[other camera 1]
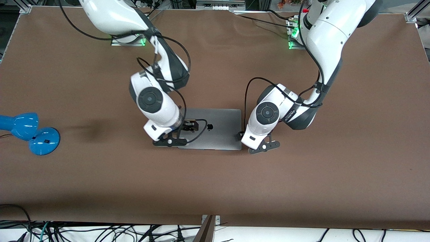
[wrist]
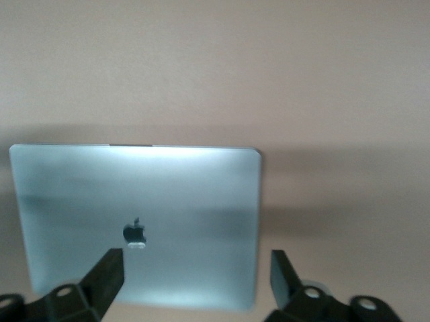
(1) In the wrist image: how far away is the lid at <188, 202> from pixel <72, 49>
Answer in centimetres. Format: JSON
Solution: {"estimate_cm": 23}
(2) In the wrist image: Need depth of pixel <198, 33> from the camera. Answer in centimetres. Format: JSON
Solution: {"estimate_cm": 29}
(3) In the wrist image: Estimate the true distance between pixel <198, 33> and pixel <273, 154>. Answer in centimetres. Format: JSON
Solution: {"estimate_cm": 16}
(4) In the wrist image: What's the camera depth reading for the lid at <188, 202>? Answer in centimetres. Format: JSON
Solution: {"estimate_cm": 32}
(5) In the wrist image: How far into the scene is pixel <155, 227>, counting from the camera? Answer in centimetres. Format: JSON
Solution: {"estimate_cm": 32}
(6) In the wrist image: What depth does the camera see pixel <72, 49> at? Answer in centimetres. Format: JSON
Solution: {"estimate_cm": 31}
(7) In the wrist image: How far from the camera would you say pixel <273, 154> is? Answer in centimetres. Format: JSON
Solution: {"estimate_cm": 31}
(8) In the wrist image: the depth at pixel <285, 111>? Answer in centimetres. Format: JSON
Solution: {"estimate_cm": 30}
